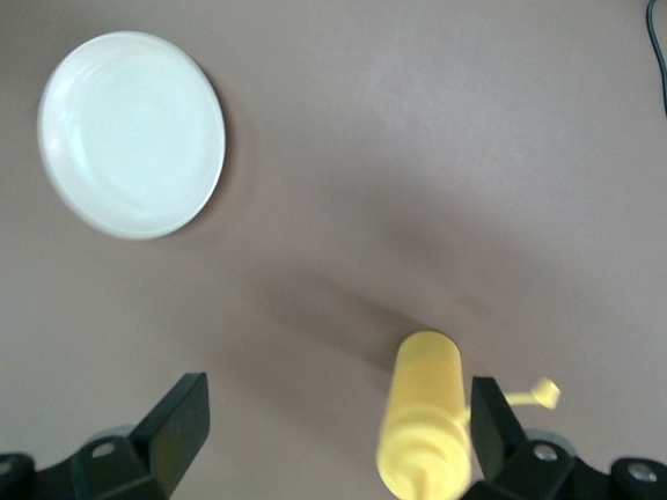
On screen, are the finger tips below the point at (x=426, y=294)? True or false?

true

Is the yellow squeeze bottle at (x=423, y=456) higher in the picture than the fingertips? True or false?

false

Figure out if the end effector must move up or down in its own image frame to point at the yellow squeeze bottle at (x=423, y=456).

down

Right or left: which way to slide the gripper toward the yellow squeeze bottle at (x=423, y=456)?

right

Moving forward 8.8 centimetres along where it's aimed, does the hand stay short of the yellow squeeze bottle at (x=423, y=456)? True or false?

true

